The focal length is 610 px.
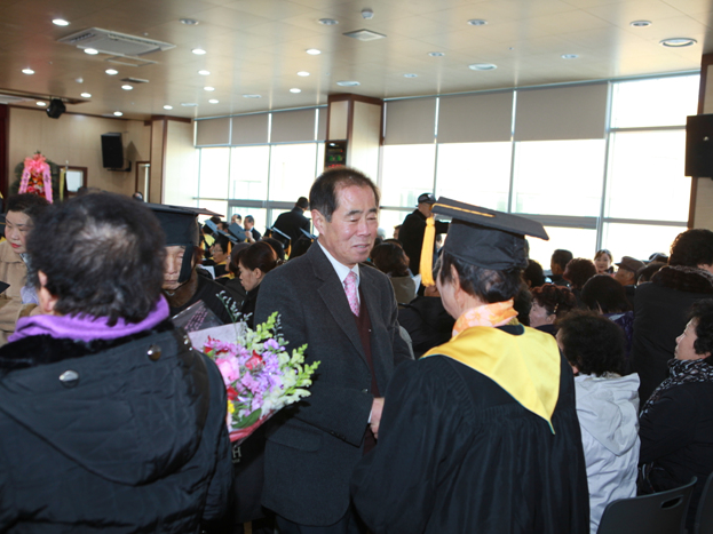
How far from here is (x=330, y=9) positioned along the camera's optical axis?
6.58 metres

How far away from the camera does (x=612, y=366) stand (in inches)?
95.6

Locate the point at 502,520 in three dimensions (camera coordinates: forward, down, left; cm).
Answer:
(143, 59, -34)

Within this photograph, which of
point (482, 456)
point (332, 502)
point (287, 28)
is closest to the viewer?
point (482, 456)

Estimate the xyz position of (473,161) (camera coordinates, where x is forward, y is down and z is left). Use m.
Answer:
(11.09, -1.91, -2.12)

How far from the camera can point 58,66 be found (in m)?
10.7

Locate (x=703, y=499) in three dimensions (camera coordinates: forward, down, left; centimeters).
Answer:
(235, 89, -133)

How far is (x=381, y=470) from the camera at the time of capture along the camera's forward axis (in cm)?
147

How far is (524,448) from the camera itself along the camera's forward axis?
1456mm

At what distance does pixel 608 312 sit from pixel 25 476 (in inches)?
139

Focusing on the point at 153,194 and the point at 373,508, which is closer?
the point at 373,508

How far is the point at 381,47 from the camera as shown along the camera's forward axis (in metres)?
8.05

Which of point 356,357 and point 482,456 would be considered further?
point 356,357

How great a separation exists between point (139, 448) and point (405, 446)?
620mm

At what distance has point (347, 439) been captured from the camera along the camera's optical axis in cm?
183

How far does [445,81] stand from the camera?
10112mm

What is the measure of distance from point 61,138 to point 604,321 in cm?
1782

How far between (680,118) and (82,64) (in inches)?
375

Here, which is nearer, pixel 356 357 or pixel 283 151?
pixel 356 357

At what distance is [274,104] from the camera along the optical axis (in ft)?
44.5

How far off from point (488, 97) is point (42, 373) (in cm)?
1061

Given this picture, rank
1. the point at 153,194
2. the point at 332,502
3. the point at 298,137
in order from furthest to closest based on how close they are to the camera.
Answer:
the point at 153,194 > the point at 298,137 > the point at 332,502

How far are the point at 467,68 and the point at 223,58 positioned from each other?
12.1 feet
